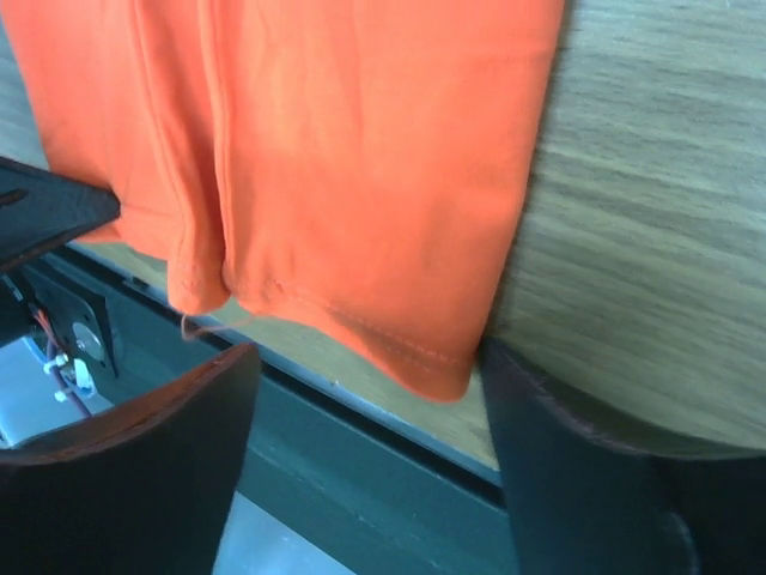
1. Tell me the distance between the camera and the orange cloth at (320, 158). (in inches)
5.7 inches.
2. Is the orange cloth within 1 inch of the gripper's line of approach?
No.
